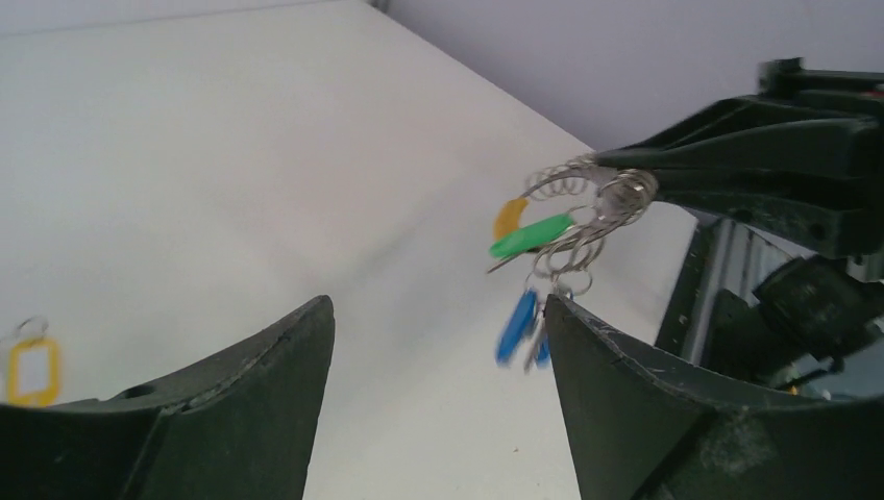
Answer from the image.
Q: how far are the fingertips from the blue-tagged key at <523, 318> in centimeters? Leave out the unit.
=> 11.3
Compute the depth of the green-tagged key at <535, 234> in camera coordinates. Measure in centimeters. Leave out the unit.
=> 22.1
How far is the green-tagged key at <535, 234> laterally from where the fingertips are in centimeters?
=> right 4.6
